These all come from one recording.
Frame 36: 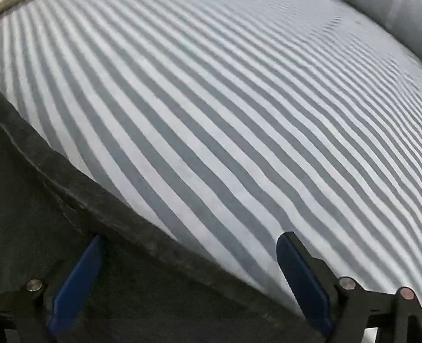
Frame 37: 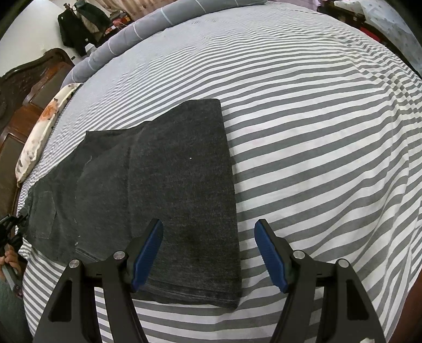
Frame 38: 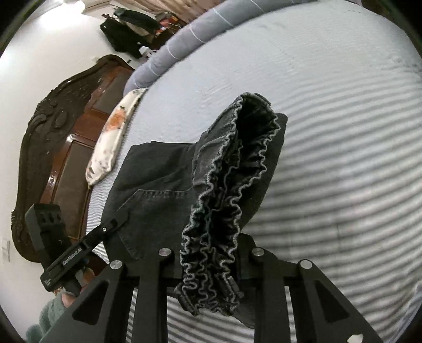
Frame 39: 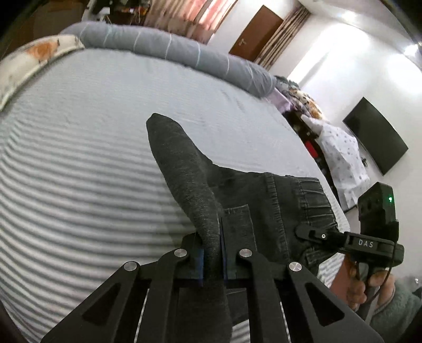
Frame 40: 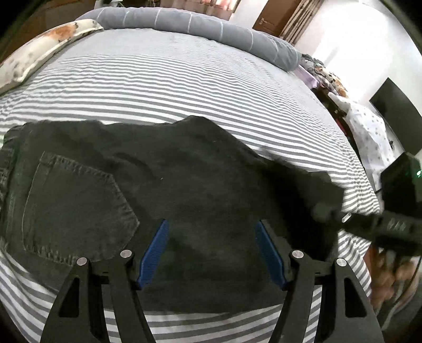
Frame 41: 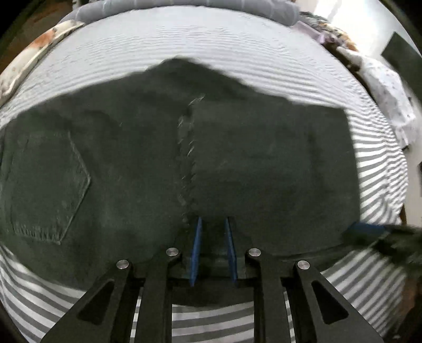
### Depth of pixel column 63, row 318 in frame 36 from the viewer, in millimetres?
59mm.

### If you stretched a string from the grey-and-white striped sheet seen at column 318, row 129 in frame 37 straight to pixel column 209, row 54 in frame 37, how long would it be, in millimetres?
258mm

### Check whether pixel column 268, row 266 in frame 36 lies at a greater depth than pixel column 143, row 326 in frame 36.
yes

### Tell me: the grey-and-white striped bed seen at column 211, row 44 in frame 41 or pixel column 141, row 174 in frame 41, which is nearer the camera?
Pixel column 141, row 174 in frame 41, I think.

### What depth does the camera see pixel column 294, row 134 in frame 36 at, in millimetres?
Somewhere near 169mm.

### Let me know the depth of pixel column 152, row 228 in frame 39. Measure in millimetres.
Approximately 217mm.

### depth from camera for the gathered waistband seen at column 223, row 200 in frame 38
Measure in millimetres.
The depth is 76mm.

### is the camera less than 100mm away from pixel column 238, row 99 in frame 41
no

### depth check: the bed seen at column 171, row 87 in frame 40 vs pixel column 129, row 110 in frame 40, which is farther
The bed seen at column 171, row 87 in frame 40 is the farther one.

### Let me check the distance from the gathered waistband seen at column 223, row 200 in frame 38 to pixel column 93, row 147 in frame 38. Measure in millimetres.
The distance is about 1310mm.

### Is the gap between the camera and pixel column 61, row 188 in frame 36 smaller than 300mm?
yes

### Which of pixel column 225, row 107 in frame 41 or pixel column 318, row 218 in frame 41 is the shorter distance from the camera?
Pixel column 318, row 218 in frame 41 is closest.

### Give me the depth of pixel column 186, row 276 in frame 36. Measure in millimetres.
It's roughly 116mm from the lens.

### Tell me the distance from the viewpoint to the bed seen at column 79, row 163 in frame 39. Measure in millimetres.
The depth is 201mm.

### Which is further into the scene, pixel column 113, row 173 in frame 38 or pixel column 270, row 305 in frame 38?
Pixel column 113, row 173 in frame 38 is deeper.

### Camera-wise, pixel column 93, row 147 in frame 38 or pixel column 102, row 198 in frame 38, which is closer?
Pixel column 102, row 198 in frame 38 is closer.

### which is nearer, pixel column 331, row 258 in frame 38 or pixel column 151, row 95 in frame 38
Pixel column 331, row 258 in frame 38 is in front.

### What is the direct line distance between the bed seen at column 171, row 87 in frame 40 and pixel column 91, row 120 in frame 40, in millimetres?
I'd say 171mm.

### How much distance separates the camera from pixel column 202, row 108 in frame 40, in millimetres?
Estimated at 274mm.

